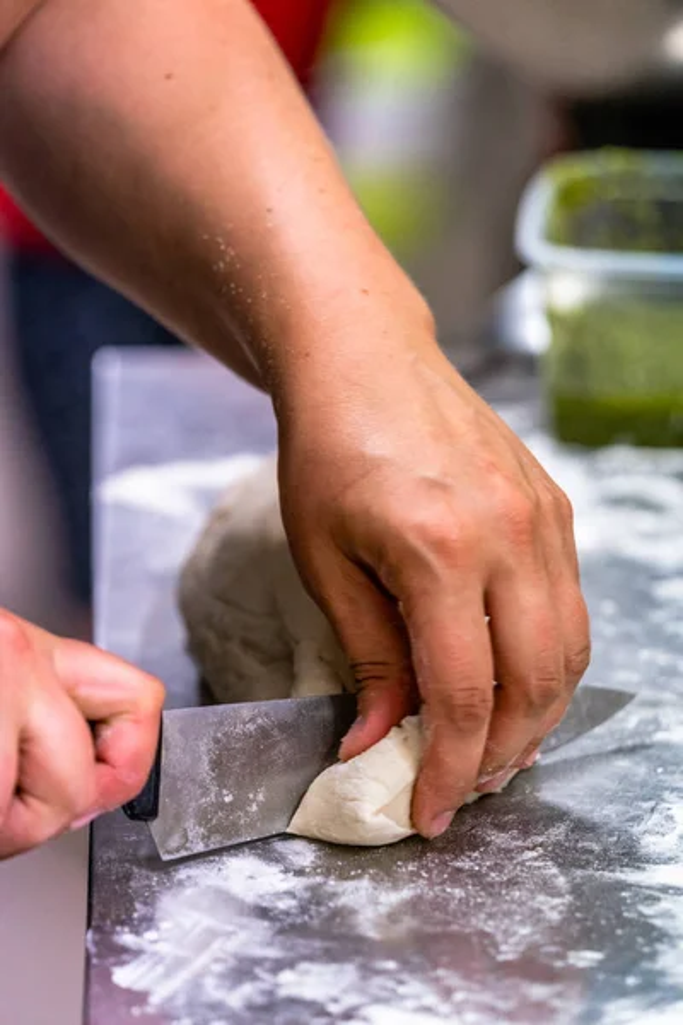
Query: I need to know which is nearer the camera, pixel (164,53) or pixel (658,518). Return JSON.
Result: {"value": "pixel (164,53)"}
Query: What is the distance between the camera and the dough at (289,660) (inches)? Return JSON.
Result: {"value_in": 31.6}
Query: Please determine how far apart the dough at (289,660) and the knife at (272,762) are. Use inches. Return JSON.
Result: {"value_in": 3.8}
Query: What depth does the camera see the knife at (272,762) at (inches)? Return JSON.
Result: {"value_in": 27.9}
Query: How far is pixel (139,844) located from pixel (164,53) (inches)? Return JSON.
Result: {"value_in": 11.3}
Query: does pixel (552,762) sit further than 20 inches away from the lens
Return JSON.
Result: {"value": true}
